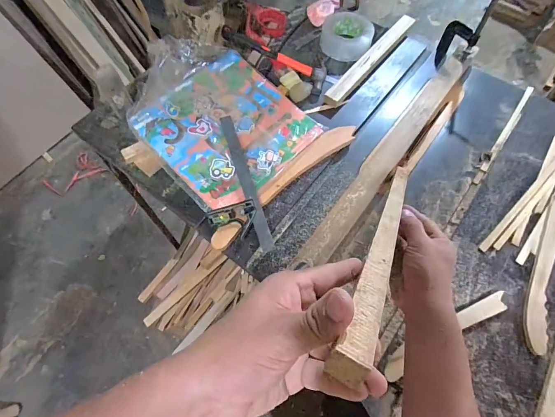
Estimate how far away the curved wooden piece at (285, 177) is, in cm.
67.2
